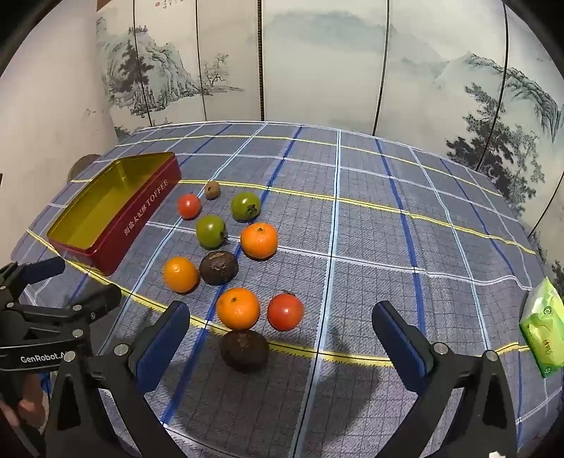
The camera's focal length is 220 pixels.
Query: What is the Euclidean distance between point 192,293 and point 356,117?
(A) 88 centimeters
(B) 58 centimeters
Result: A
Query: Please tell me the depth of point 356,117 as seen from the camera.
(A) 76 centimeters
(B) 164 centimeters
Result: A
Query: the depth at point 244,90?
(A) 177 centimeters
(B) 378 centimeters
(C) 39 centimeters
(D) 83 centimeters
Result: D
